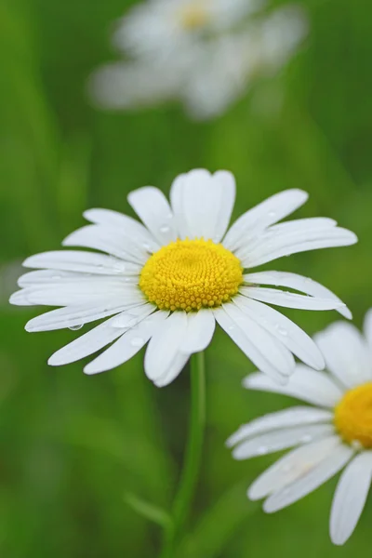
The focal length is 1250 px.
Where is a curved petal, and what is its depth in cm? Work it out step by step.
Pixel: (81, 263)
Opposite edges: (25, 259), (140, 267)
Size in pixels = √((140 - 25)² + (267 - 259)²) = 115 px
Actual size ≈ 1.7 cm
Distance from the camera = focal length · actual size / size in pixels = 1250 · 1.7 / 115 = 18.5 cm
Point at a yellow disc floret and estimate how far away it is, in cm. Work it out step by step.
Pixel: (191, 275)
Opposite edges: (139, 281), (242, 270)
Size in pixels = √((242 - 139)² + (281 - 270)²) = 104 px
Actual size ≈ 1.5 cm
Distance from the camera = focal length · actual size / size in pixels = 1250 · 1.5 / 104 = 18.0 cm
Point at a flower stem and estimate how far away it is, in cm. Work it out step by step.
Pixel: (190, 457)
Opposite edges: (173, 557), (203, 354)
Size in pixels = √((203 - 173)² + (557 - 354)²) = 205 px
Actual size ≈ 2.9 cm
Distance from the camera = focal length · actual size / size in pixels = 1250 · 2.9 / 205 = 17.7 cm
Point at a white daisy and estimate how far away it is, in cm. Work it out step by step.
Pixel: (183, 278)
Opposite edges: (10, 300), (353, 242)
Size in pixels = √((353 - 10)² + (300 - 242)²) = 348 px
Actual size ≈ 5.0 cm
Distance from the camera = focal length · actual size / size in pixels = 1250 · 5.0 / 348 = 18.0 cm
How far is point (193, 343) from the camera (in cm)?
16.1
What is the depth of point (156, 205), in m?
0.202
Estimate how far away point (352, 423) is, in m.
0.182
